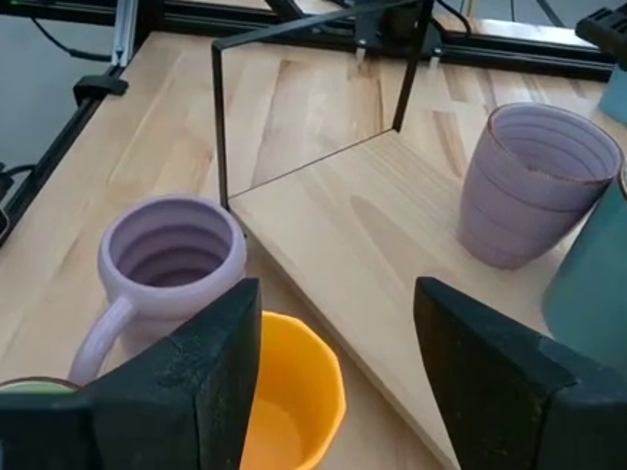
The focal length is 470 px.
With the gripper as reference, the orange mug at (x=297, y=404) sits to the left.
In my own camera frame, to point at the orange mug at (x=297, y=404) I have to go down.
The depth of the orange mug at (x=297, y=404) is 288 millimeters.
In the left-right direction, the ribbed purple mug at (x=547, y=156) is displaced from the claw by 175 millimeters right.
The range from the camera to the ribbed purple mug at (x=547, y=156) is 347 millimeters.
